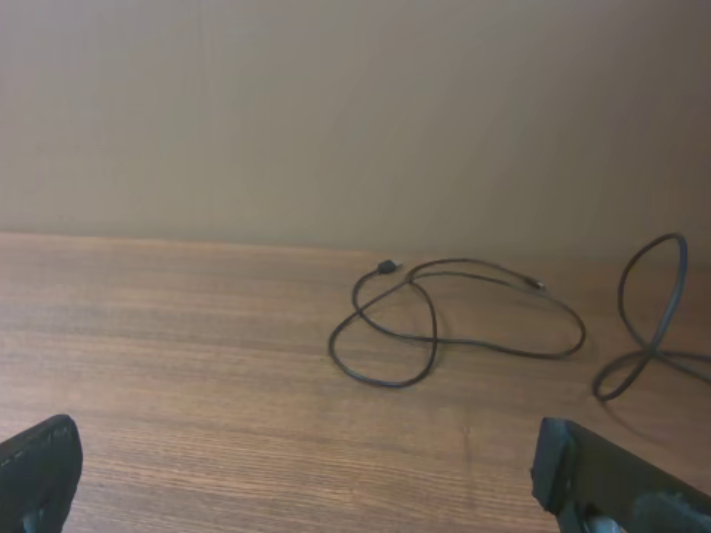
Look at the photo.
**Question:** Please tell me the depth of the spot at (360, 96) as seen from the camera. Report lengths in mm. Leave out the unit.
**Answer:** 575

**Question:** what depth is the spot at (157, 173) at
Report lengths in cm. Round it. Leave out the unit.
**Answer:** 62

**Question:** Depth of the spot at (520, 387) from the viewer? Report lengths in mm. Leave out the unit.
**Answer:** 407

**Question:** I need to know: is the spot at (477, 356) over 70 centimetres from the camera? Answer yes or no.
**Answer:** No

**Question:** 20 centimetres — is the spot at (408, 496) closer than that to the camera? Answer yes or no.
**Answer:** No

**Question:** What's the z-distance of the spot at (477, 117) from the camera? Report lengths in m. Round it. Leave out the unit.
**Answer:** 0.58

